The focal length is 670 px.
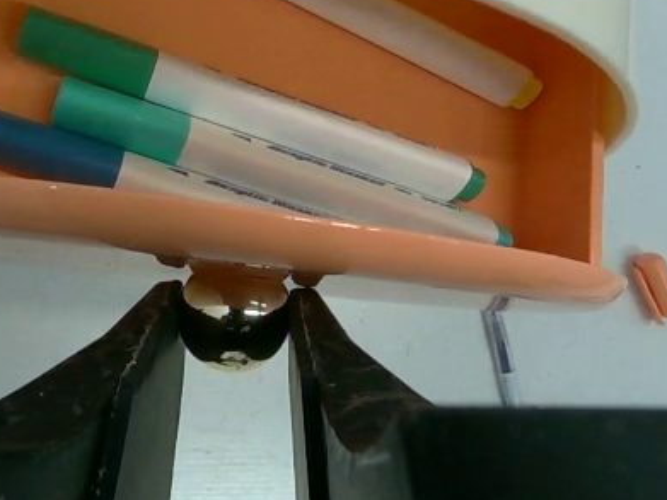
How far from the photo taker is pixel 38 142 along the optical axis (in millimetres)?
141

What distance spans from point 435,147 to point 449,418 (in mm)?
156

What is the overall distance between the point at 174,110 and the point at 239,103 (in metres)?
0.016

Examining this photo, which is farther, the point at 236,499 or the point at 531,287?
the point at 236,499

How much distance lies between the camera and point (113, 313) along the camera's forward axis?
321mm

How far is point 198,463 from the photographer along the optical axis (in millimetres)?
334

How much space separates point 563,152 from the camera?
0.180 metres

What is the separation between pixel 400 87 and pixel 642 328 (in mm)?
342

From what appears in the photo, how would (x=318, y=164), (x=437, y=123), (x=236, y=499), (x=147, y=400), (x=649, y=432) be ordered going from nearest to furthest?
(x=649, y=432), (x=147, y=400), (x=318, y=164), (x=437, y=123), (x=236, y=499)

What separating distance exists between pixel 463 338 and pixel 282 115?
0.879ft

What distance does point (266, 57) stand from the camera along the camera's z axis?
16.7 cm

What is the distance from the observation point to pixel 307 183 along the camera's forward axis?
6.41 inches

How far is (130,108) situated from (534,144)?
4.33 inches

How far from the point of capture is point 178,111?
0.153 meters

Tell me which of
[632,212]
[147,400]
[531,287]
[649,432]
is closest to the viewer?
[649,432]

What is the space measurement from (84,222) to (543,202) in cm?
12.8

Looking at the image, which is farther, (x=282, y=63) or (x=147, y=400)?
(x=282, y=63)

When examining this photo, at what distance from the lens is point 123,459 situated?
0.270 feet

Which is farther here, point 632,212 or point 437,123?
point 632,212

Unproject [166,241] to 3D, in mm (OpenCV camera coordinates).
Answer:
(-26, -1, 103)

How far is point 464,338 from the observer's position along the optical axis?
40.2cm

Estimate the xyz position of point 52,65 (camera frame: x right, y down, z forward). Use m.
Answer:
(-0.064, -0.042, 0.145)

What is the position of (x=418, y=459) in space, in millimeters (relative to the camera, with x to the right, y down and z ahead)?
(5, 11, 38)
